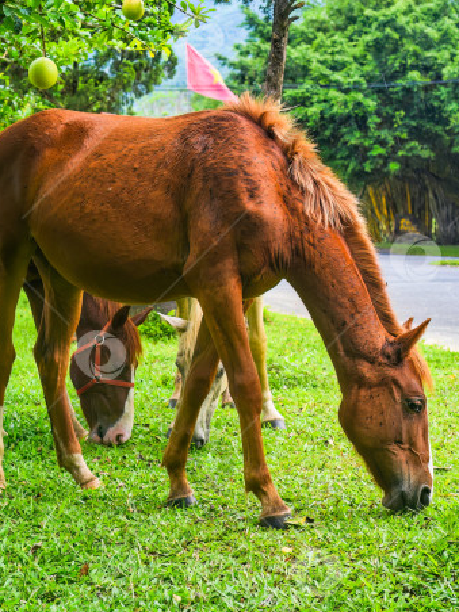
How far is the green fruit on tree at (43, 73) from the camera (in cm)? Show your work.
Edges: (43, 56), (43, 90)
Physical size: about 17.2 cm
Apparent size = 90 - 56 = 34 px
Focal length: about 720 px
Distance from the camera = focal length * physical size / apparent size = 720 * 17.2 / 34 = 364.2 cm
